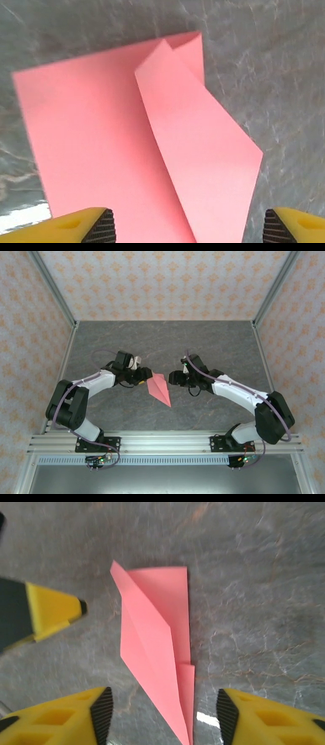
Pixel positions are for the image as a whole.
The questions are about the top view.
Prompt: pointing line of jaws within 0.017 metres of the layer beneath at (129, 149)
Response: no

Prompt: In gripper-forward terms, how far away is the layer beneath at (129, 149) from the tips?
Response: approx. 0.063 metres

